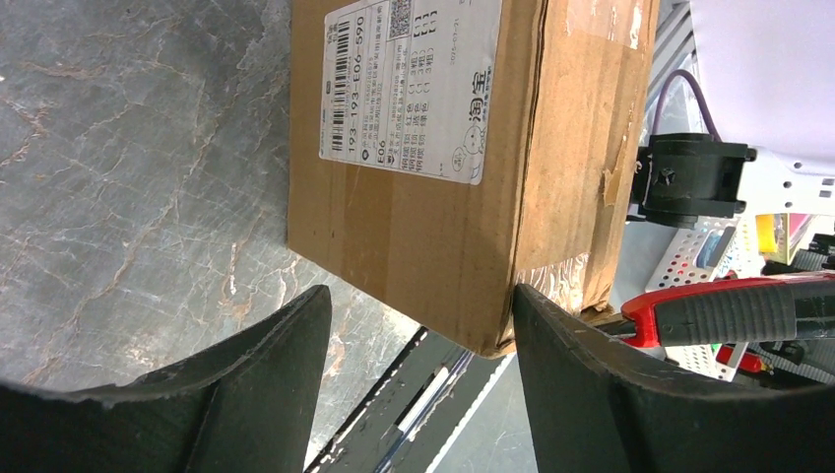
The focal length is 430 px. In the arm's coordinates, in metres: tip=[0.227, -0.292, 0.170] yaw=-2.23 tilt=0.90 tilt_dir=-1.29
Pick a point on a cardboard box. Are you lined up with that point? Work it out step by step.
Cardboard box: at (439, 216)
Going straight down, the gripper lands at: (269, 226)
Error right in the image ≈ 0.013 m
Error up in the image ≈ 0.025 m
Image right, in the arm's axes = (cos(yaw), sin(yaw)) = (cos(-2.23), sin(-2.23)) = (-0.612, -0.790)
Image up, in the arm's axes = (-sin(yaw), cos(yaw)) = (0.790, -0.612)
Move = error right × image right + error up × image up = 0.013 × (-0.612, -0.790) + 0.025 × (0.790, -0.612) = (0.012, -0.026) m
Goal = tip + move = (0.227, -0.292) + (0.012, -0.026) = (0.239, -0.318) m
Length of the move = √(0.012² + (-0.026)²) = 0.029 m
Lined up (within 0.02 m)? 0.029 ≥ 0.02, so no
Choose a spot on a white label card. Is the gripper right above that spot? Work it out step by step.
White label card: at (410, 48)
Going straight down, the gripper lands at: (269, 226)
Error right in the image ≈ 0.016 m
Error up in the image ≈ 0.087 m
Image right, in the arm's axes = (cos(yaw), sin(yaw)) = (cos(-2.23), sin(-2.23)) = (-0.612, -0.790)
Image up, in the arm's axes = (-sin(yaw), cos(yaw)) = (0.790, -0.612)
Move = error right × image right + error up × image up = 0.016 × (-0.612, -0.790) + 0.087 × (0.790, -0.612) = (0.059, -0.066) m
Goal = tip + move = (0.227, -0.292) + (0.059, -0.066) = (0.286, -0.358) m
Length of the move = √(0.059² + (-0.066)²) = 0.089 m
Lined up (within 0.02 m)? 0.089 ≥ 0.02, so no
